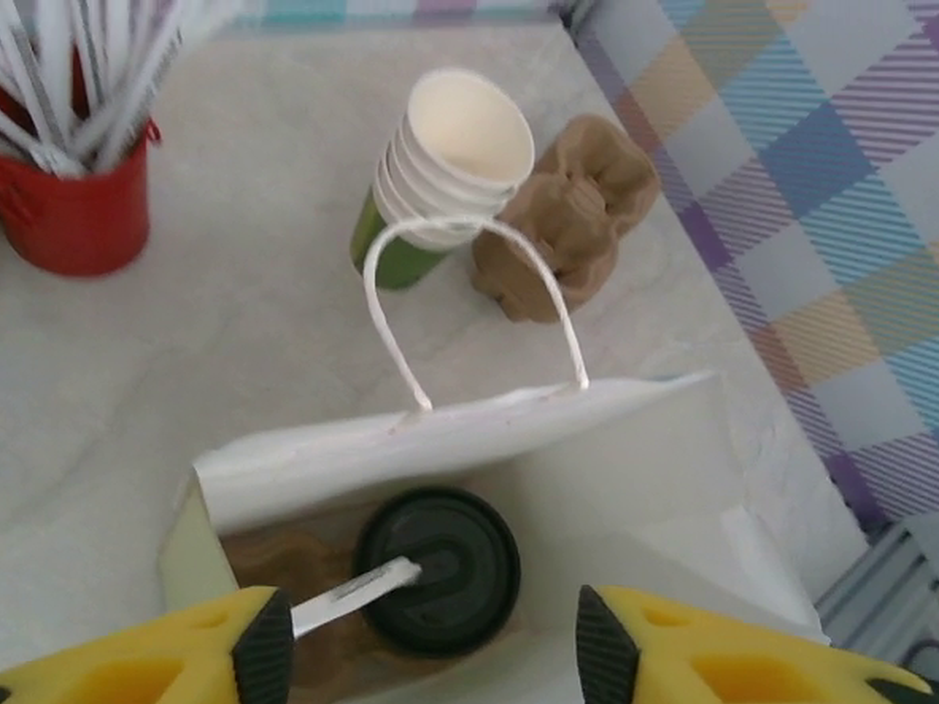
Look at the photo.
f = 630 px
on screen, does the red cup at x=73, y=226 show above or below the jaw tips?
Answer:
above
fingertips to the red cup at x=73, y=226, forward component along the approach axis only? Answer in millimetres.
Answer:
308
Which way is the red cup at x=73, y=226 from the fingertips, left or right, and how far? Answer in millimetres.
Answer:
214 to the left
